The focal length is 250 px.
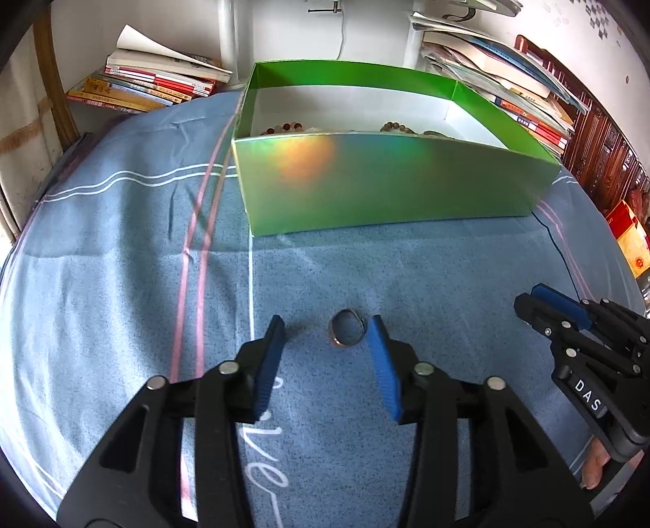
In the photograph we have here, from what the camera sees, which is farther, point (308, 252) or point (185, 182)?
point (185, 182)

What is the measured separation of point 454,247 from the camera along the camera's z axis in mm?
168

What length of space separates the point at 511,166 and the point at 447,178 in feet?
0.20

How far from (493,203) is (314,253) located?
0.15 m

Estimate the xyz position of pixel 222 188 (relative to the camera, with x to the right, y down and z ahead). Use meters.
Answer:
(-0.084, -0.057, 0.189)

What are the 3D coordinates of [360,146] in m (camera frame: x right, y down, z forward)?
(0.018, -0.056, 0.115)

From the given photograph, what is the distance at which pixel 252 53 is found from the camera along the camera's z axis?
14.46 inches

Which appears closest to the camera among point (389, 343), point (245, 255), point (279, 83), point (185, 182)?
point (389, 343)

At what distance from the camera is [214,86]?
0.31 metres

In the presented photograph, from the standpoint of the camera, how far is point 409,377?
0.07 metres

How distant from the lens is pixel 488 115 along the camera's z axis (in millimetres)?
221

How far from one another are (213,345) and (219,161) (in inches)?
6.72

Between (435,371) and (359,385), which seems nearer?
(435,371)

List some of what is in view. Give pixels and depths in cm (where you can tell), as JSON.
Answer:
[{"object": "blue bedsheet", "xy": [122, 252], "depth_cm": 14.4}, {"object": "plain metal ring", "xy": [345, 328]}]

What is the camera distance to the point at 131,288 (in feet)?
0.43

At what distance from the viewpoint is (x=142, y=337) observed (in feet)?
0.38

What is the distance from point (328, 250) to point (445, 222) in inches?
3.90

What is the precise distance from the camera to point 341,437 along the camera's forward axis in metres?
0.10
